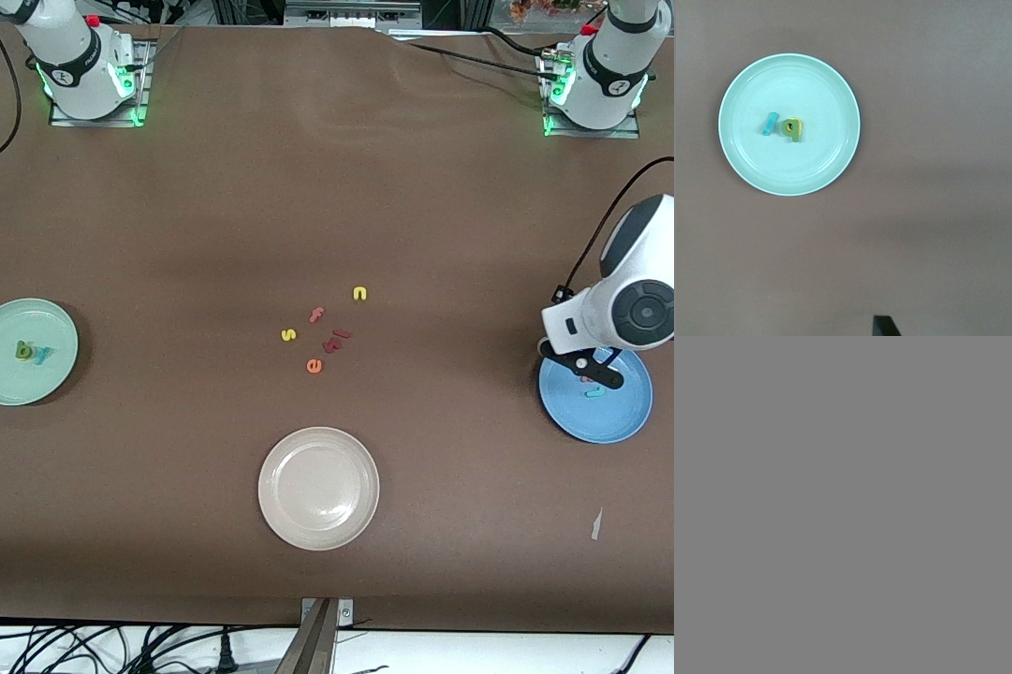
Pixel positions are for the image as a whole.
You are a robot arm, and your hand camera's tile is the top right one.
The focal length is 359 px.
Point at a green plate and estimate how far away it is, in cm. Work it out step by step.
Position in the image: (760, 164)
Edges: (718, 125), (861, 125)
Apparent size = 861 - 718 = 143 px
Actual size ~ 20.0 cm
Distance from the camera = focal length * actual size / apparent size = 359 * 20.0 / 143 = 50.2 cm
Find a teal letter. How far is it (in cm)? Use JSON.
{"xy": [770, 124], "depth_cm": 51.0}
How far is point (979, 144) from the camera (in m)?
0.534
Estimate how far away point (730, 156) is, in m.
0.516
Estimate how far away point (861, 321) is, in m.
0.623
